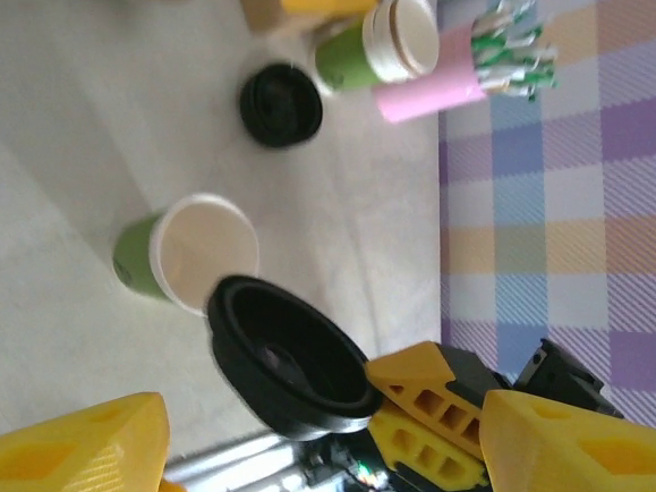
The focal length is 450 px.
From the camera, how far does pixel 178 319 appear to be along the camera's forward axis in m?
0.419

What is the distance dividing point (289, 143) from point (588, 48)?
22.65 inches

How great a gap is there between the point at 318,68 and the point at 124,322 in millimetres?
379

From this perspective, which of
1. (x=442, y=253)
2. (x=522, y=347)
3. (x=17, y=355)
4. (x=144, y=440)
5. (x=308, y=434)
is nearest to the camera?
(x=144, y=440)

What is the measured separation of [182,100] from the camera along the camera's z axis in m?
0.431

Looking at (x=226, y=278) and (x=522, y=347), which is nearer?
(x=226, y=278)

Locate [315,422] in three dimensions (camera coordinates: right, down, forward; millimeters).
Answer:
(-5, 64, 162)

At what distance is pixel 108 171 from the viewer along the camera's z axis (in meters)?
0.375

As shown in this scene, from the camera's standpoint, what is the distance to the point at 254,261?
0.352m

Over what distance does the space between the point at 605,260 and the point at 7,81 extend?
790 mm

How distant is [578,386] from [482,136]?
72.4cm

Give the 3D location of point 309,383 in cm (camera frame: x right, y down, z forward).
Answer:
(-0.9, 6.7, 21.5)

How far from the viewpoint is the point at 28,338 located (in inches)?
12.82

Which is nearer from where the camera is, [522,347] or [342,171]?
[342,171]

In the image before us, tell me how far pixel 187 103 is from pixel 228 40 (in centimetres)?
9.5

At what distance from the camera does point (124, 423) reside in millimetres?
74

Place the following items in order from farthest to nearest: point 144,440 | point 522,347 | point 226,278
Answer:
1. point 522,347
2. point 226,278
3. point 144,440

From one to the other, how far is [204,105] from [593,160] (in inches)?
24.30

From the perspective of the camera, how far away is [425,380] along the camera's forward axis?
0.193 meters

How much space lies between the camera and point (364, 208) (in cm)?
64.8

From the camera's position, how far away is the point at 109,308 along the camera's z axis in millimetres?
371

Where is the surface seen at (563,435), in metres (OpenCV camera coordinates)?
(0.037, 0.030, 0.070)

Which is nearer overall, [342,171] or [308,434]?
[308,434]
